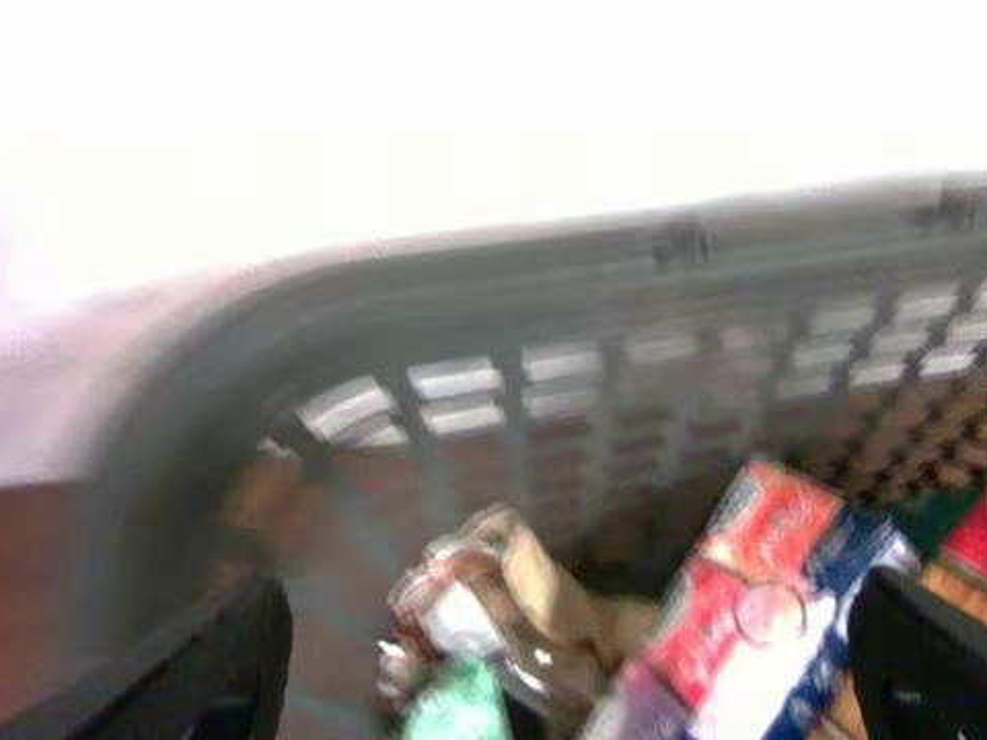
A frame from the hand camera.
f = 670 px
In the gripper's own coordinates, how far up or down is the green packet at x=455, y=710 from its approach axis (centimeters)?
You'd move 18.8cm down.
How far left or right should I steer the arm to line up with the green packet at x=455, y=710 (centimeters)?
5.7cm left, approximately.
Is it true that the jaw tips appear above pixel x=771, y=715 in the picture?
Yes.
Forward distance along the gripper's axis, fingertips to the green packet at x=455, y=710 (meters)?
Around 0.125m forward.
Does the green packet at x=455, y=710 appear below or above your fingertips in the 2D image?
In the 2D image, the green packet at x=455, y=710 is below the fingertips.
